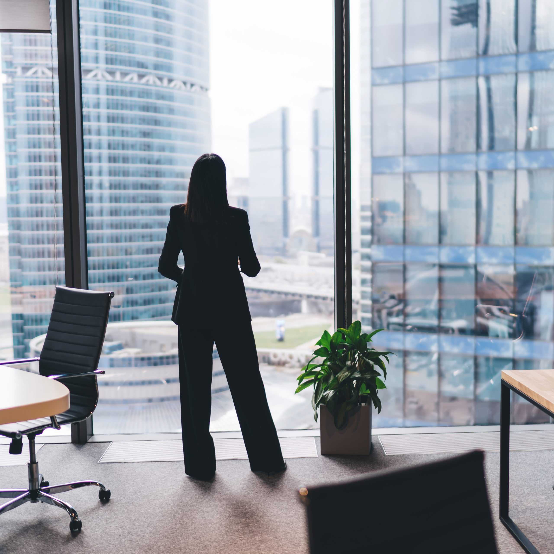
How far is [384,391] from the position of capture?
3.24 metres

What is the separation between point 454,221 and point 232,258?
151cm

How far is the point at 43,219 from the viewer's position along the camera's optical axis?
305cm

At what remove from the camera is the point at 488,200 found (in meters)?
3.15

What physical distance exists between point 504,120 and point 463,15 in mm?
674

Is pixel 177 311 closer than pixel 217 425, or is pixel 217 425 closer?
pixel 177 311

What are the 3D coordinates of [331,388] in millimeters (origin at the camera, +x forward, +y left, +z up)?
(2740, -297, -603)

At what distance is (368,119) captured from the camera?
10.2ft

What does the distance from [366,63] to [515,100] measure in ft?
3.09

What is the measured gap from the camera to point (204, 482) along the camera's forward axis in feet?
8.37

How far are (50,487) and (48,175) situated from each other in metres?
1.78

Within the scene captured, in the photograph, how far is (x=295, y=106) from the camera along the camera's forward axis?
3.04 meters

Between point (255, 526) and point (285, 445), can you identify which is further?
point (285, 445)

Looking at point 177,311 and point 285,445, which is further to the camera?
point 285,445

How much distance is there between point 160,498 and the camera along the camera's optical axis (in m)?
2.39

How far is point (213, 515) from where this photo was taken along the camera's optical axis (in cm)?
222

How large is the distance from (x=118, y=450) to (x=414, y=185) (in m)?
2.38

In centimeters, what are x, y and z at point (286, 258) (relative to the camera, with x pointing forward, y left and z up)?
(313, -6, 12)

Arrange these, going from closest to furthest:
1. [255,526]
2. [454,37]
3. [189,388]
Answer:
1. [255,526]
2. [189,388]
3. [454,37]

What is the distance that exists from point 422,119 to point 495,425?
199 cm

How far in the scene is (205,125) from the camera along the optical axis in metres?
3.04

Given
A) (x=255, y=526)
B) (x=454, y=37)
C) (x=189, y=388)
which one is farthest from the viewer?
(x=454, y=37)

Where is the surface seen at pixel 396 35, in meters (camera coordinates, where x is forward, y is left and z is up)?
(3.05, -0.72, 1.45)
